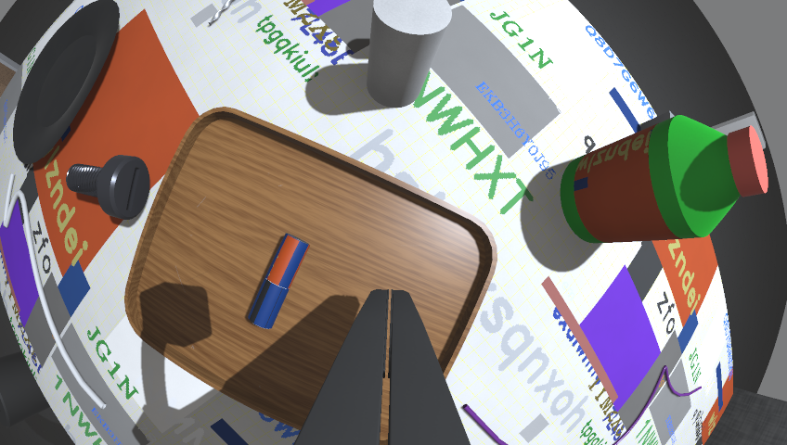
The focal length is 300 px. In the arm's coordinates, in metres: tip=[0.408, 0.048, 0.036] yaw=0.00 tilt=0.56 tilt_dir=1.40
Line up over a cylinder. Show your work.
Cylinder: at (404, 47)
Spot straight below the gripper: (382, 282)
Offset right in the picture ≈ -0.001 m
Offset up in the picture ≈ 0.102 m
Picture right, in the arm's axes = (cos(yaw), sin(yaw)) = (cos(0.00), sin(0.00)) = (1.000, 0.000)
Picture up, in the arm's axes = (-sin(yaw), cos(yaw)) = (0.000, 1.000)
Move = offset right × picture right + offset up × picture up = -0.001 × (1.000, 0.000) + 0.102 × (0.000, 1.000) = (-0.001, 0.102) m
Target = tip + move = (0.408, 0.048) + (-0.001, 0.102) = (0.407, 0.150) m
Length of the move = √((-0.001)² + 0.102²) = 0.102 m
Lined up before the move (within 0.02 m)? 0.102 ≥ 0.02, so no
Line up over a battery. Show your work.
Battery: at (277, 281)
Spot straight below the gripper: (382, 282)
Offset right in the picture ≈ -0.054 m
Offset up in the picture ≈ -0.001 m
Picture right, in the arm's axes = (cos(yaw), sin(yaw)) = (cos(0.00), sin(0.00)) = (1.000, 0.000)
Picture up, in the arm's axes = (-sin(yaw), cos(yaw)) = (0.000, 1.000)
Move = offset right × picture right + offset up × picture up = -0.054 × (1.000, 0.000) + (-0.001) × (0.000, 1.000) = (-0.054, -0.001) m
Target = tip + move = (0.408, 0.048) + (-0.054, -0.001) = (0.354, 0.047) m
Length of the move = √((-0.054)² + (-0.001)²) = 0.054 m
Lined up before the move (within 0.02 m)? 0.054 ≥ 0.02, so no
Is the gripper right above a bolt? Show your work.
Bolt: at (113, 184)
Spot straight below the gripper: (382, 282)
Offset right in the picture ≈ -0.153 m
Offset up in the picture ≈ 0.041 m
Picture right, in the arm's axes = (cos(yaw), sin(yaw)) = (cos(0.00), sin(0.00)) = (1.000, 0.000)
Picture up, in the arm's axes = (-sin(yaw), cos(yaw)) = (0.000, 1.000)
Move = offset right × picture right + offset up × picture up = -0.153 × (1.000, 0.000) + 0.041 × (0.000, 1.000) = (-0.153, 0.041) m
Target = tip + move = (0.408, 0.048) + (-0.153, 0.041) = (0.255, 0.089) m
Length of the move = √((-0.153)² + 0.041²) = 0.158 m
Lined up (within 0.02 m)? 0.158 ≥ 0.02, so no
